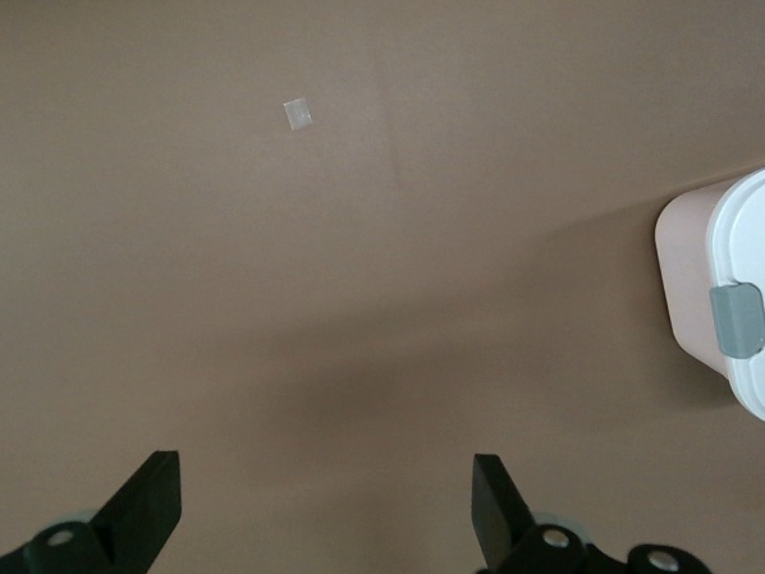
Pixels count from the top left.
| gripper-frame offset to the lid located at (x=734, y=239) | Right by 32.7 cm, up by 7.2 cm, forward by 25.8 cm. |
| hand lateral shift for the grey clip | Right by 33.0 cm. |
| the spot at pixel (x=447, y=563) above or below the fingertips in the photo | Below. |
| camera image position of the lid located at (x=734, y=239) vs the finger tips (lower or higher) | Higher. |
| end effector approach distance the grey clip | 25.4 cm. |
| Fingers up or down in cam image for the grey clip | Up. |
